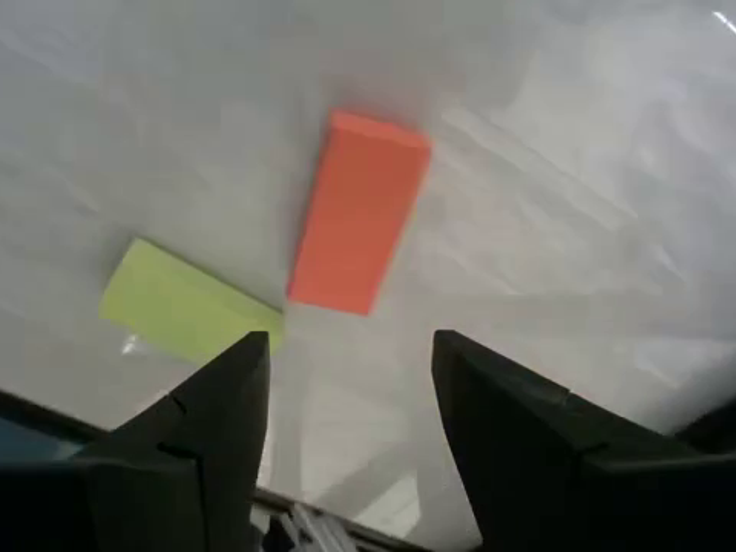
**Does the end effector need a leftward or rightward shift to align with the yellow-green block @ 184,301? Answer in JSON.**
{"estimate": "left"}

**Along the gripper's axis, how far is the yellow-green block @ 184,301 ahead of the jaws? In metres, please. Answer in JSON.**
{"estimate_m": 0.065}

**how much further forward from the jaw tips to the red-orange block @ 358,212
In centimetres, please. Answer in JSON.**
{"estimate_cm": 5.4}

